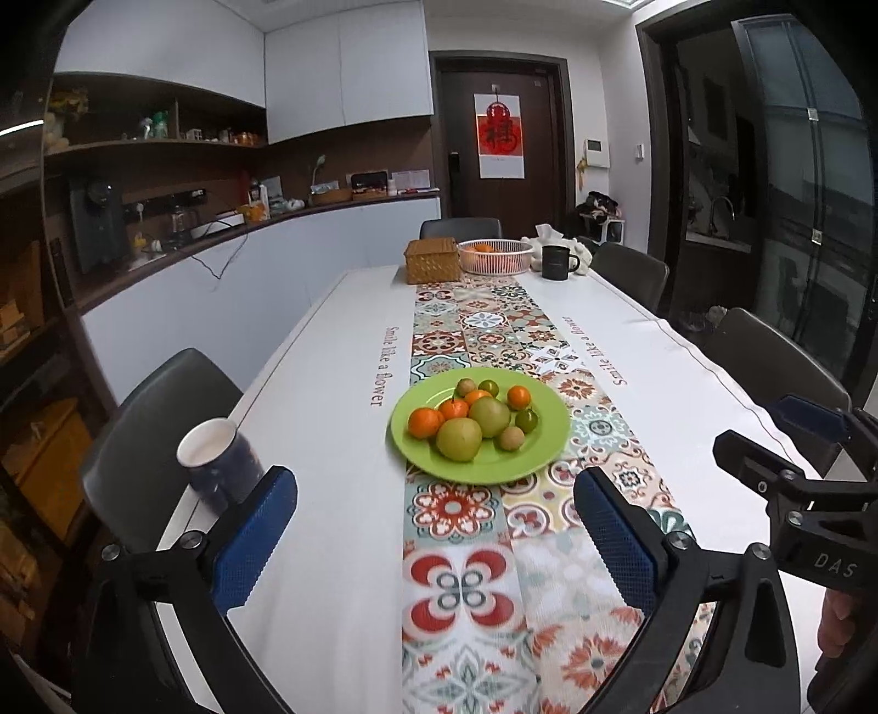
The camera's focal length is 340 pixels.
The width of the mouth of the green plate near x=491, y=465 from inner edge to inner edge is 199mm.
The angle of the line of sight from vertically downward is 61 degrees.
